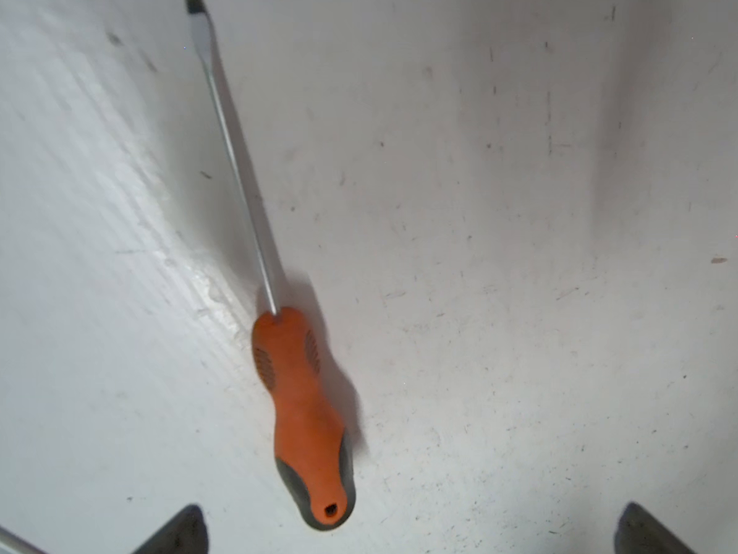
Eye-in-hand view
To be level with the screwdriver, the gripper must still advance 3.7cm.
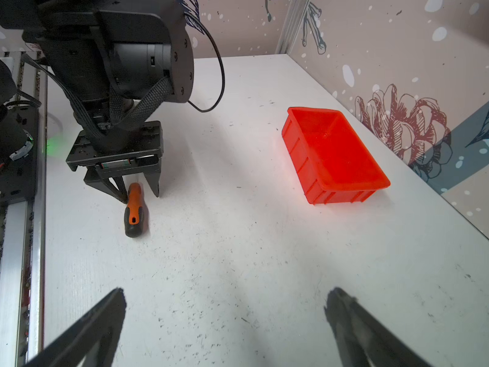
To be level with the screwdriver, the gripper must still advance 17.7cm.
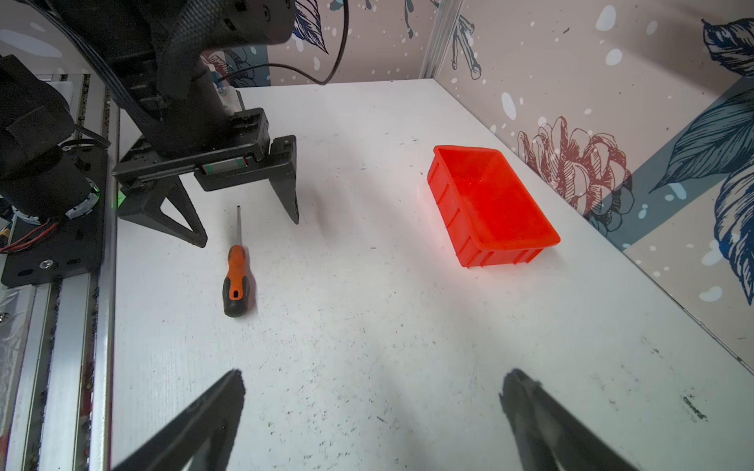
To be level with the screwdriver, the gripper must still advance 17.2cm.
